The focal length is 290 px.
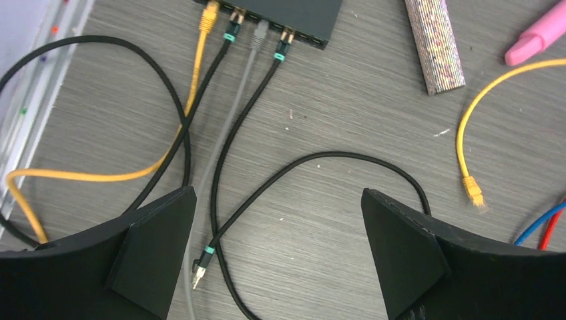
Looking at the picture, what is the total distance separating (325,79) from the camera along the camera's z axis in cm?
33.7

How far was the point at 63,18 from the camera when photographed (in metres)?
0.313

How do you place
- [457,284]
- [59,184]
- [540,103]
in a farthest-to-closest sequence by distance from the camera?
[540,103], [59,184], [457,284]

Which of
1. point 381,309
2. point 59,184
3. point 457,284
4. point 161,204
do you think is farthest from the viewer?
point 381,309

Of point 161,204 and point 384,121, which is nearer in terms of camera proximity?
point 161,204

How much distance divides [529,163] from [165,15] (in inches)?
18.77

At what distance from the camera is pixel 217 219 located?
31.6cm

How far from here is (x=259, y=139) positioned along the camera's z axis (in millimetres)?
325

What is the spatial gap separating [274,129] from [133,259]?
0.251m

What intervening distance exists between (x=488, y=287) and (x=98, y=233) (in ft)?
0.341

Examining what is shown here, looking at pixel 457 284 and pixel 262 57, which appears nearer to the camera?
pixel 457 284

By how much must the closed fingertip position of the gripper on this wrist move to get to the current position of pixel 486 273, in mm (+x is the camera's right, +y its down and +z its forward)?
(46, 6, -89)

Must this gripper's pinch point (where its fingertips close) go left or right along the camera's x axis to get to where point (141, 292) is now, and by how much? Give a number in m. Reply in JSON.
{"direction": "left", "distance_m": 0.043}

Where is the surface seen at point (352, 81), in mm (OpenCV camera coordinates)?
(83, -93, 341)

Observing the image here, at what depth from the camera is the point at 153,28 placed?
318mm

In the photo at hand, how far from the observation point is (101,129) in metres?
0.307

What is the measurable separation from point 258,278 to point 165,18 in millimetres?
308

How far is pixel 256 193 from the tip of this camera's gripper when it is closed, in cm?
17.1

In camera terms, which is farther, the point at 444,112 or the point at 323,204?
the point at 444,112

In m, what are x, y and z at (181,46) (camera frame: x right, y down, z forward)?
(-0.114, -0.128, 0.320)

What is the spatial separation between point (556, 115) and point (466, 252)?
1.445 ft

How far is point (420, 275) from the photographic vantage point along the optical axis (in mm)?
89

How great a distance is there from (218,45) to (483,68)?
1.078ft

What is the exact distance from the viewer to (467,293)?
2.61 inches

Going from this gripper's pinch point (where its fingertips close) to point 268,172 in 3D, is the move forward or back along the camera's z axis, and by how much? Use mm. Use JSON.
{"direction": "forward", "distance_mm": 176}

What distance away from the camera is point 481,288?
0.204ft

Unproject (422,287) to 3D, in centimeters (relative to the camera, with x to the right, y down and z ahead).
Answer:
(4.3, 3.9, 8.8)
